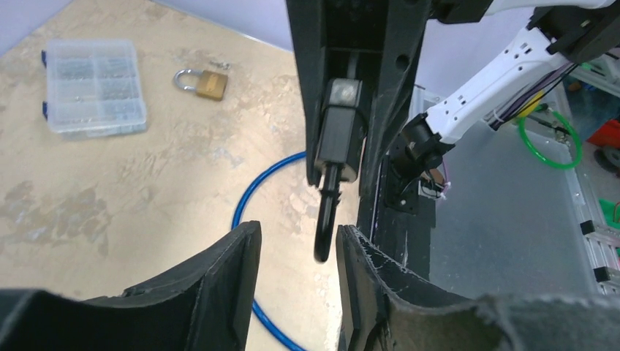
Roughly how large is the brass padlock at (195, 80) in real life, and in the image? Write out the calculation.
Physical size ~ 10.7 cm
Edges: (175, 75), (224, 88)
Size in pixels = sqrt((224 - 175)**2 + (88 - 75)**2) = 51 px
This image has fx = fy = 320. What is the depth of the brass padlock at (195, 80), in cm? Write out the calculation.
Distance = focal length * physical size / size in pixels = 320 * 10.7 / 51 = 67.1 cm
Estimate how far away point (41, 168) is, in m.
0.48
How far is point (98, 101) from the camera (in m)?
0.53
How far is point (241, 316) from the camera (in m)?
0.12
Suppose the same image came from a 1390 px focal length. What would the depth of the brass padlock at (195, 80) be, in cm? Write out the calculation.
Distance = focal length * physical size / size in pixels = 1390 * 10.7 / 51 = 291.6 cm
